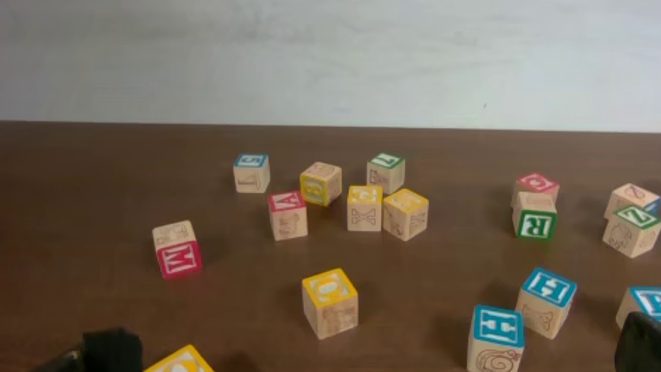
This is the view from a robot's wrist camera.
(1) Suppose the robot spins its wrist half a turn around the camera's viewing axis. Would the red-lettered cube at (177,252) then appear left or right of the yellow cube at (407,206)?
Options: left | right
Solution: right
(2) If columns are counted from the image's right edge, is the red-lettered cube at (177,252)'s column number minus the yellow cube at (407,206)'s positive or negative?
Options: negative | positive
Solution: positive
